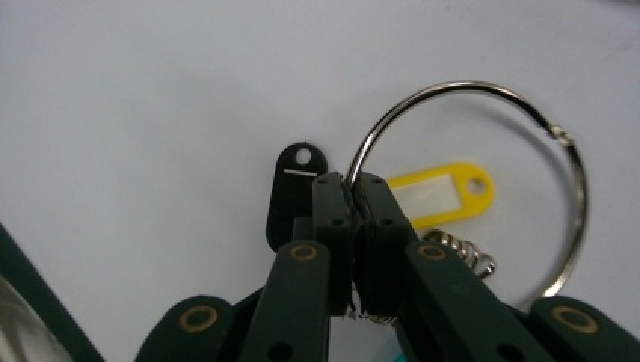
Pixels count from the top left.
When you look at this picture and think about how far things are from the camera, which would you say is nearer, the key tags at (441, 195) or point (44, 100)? The key tags at (441, 195)
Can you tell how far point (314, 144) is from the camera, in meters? 0.139 m
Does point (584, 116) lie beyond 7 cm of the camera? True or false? True
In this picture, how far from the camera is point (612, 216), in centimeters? 11.6 cm
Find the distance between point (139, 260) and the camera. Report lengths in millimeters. 157 mm
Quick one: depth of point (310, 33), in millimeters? 139 mm
